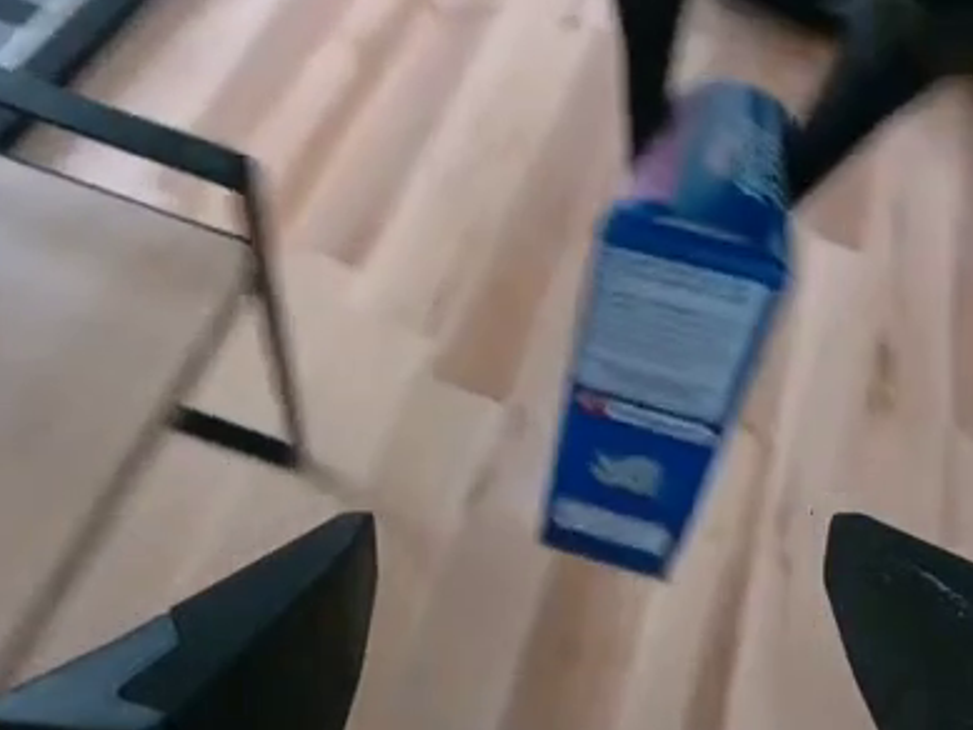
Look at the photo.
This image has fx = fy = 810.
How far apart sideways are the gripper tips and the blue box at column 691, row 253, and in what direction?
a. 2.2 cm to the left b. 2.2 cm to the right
b.
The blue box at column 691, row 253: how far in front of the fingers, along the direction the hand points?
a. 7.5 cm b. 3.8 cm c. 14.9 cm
a.
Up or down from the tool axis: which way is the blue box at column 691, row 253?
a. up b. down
a.
